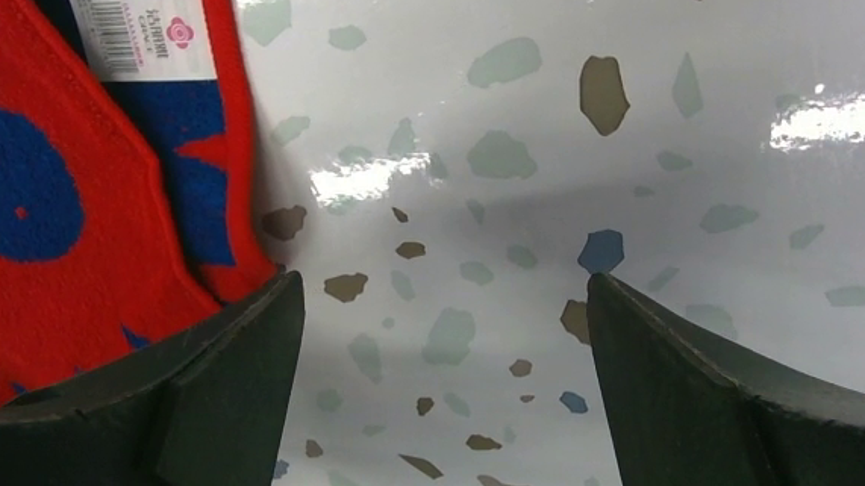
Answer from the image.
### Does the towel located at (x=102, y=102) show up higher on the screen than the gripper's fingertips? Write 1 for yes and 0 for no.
1

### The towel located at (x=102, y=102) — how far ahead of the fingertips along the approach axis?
0.070 m

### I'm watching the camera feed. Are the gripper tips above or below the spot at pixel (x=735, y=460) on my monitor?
above

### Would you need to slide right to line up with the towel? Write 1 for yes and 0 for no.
0

